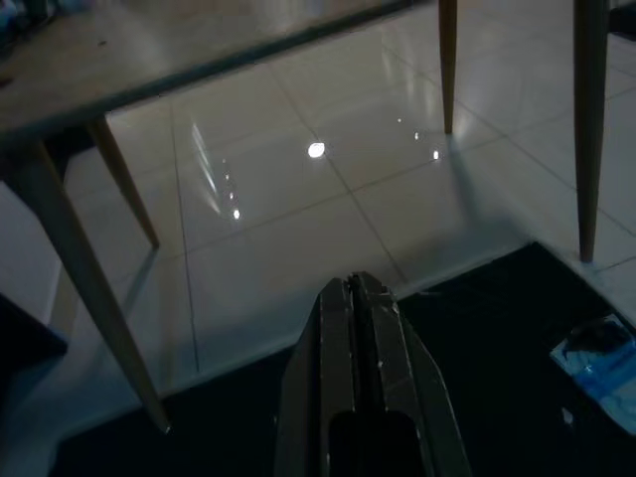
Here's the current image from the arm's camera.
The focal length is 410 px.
[INFO] camera depth of the surface at (171, 374): 958mm
[INFO] extra camera distance the surface at (472, 173) compared to the surface at (583, 267): 271mm
[INFO] depth of the surface at (422, 268): 1021mm
[INFO] Distance (the surface at (422, 268), the surface at (583, 267)): 366mm
